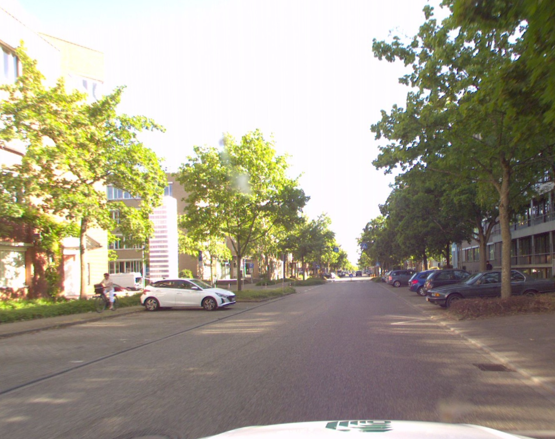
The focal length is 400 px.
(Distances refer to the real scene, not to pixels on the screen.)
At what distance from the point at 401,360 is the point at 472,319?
5.46 meters

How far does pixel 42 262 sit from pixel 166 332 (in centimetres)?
1600

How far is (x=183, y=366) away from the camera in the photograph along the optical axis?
6983mm

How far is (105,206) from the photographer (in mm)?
19683

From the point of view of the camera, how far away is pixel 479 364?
5855mm

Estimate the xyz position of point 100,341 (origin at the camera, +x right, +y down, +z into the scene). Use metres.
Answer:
(-4.28, 3.05, 10.68)

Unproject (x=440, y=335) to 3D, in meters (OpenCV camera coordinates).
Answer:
(3.92, 2.71, 8.78)

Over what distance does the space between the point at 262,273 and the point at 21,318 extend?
5583cm

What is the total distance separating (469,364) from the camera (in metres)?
5.76

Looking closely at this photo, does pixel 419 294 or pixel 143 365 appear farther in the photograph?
pixel 419 294

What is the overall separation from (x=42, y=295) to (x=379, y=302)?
18601 mm

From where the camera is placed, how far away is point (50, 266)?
24124 millimetres

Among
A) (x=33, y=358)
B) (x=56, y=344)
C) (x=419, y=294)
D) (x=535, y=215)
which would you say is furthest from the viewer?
(x=535, y=215)

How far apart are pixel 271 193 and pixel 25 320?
41.9 feet

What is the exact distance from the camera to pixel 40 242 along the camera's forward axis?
79.0 ft

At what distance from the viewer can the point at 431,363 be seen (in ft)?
19.7

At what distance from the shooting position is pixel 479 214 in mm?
28072

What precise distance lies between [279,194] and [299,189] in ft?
7.58

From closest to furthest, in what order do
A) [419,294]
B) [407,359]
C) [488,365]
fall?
[488,365] < [407,359] < [419,294]

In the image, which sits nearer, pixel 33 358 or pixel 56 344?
pixel 33 358

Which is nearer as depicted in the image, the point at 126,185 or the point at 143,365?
the point at 143,365

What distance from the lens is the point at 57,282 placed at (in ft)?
79.8

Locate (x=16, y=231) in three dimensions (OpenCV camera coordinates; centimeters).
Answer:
(-1307, 81, 2370)
